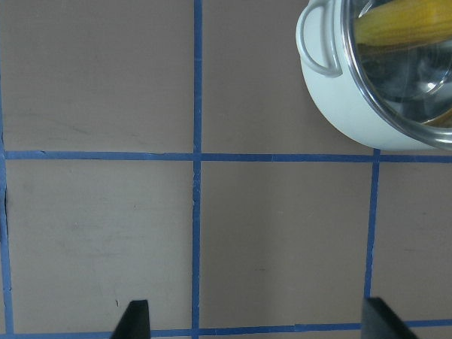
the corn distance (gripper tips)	349 mm
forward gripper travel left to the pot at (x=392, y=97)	266 mm
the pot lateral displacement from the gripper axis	186 mm to the right
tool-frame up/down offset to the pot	130 mm up
